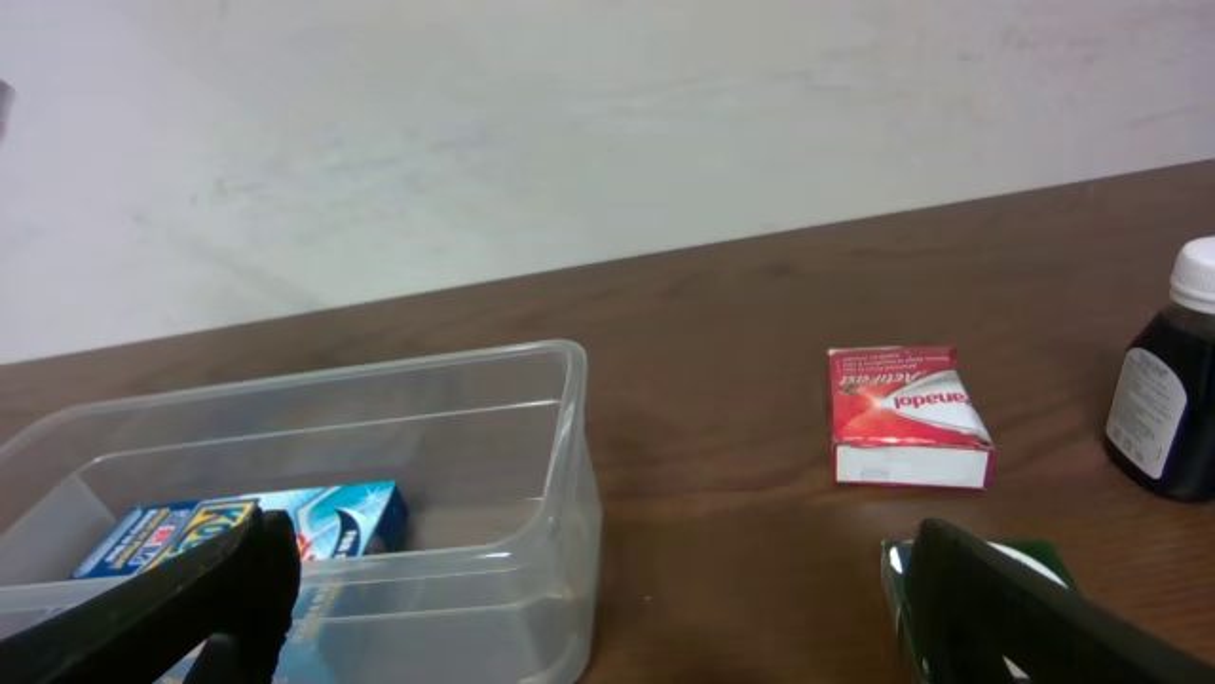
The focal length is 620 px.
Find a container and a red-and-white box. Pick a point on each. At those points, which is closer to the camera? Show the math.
Container: at (466, 608), depth ≈ 21.0 cm
Red-and-white box: at (908, 434), depth ≈ 29.4 cm
Comparison: 21.0 < 29.4
Closer to the camera: container
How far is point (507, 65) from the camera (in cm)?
53.4
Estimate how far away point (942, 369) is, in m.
0.318
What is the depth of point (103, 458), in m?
0.332
